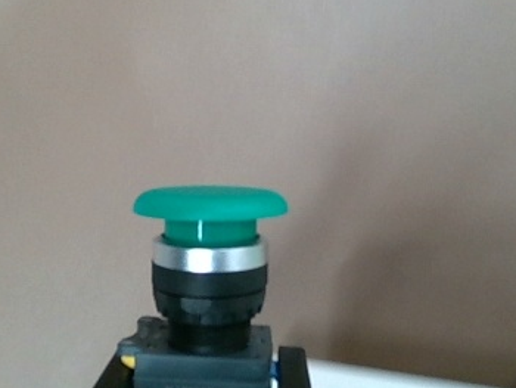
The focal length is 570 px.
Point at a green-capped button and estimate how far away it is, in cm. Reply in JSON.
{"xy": [205, 216], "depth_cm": 14.0}
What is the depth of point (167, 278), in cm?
14.4
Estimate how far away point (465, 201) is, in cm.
40.9
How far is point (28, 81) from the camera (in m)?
0.450
